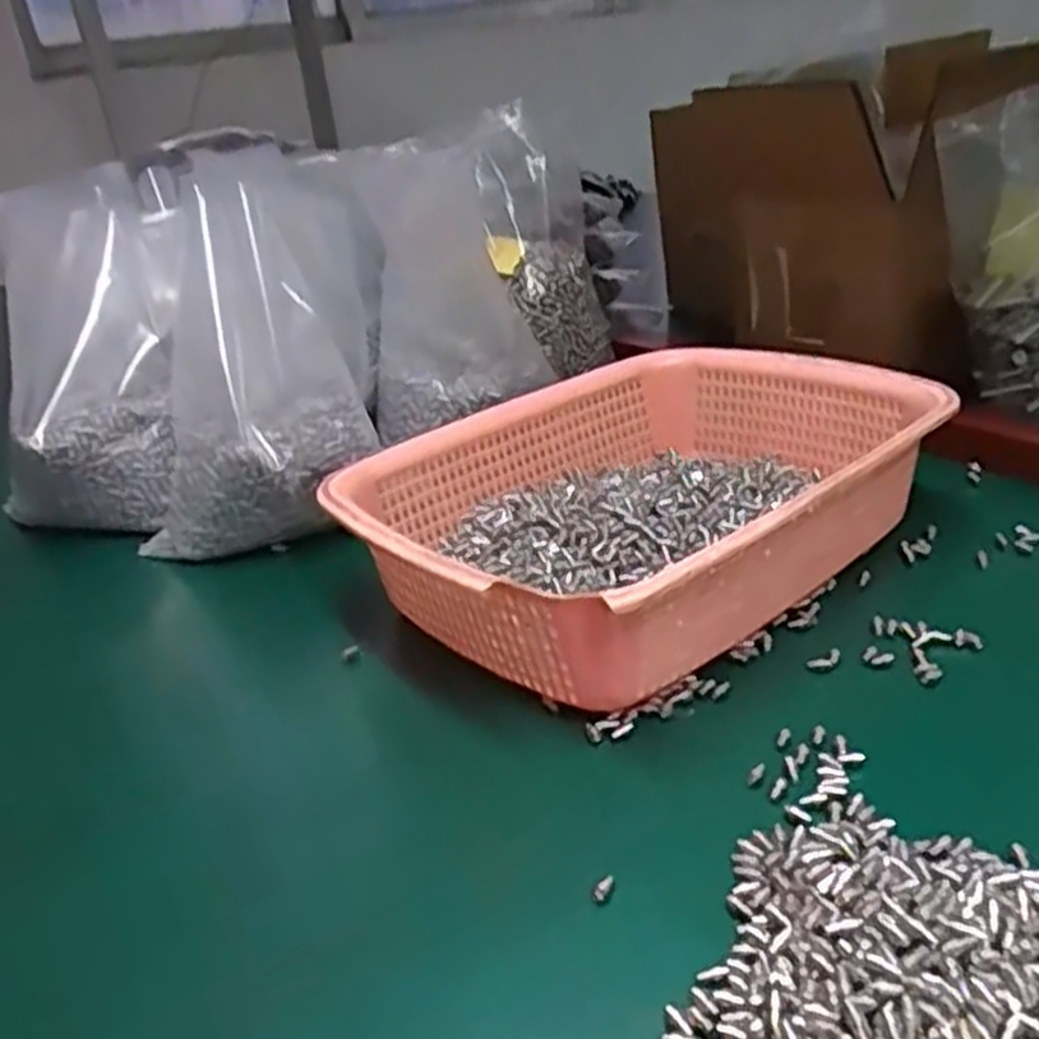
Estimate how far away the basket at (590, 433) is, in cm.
50.6
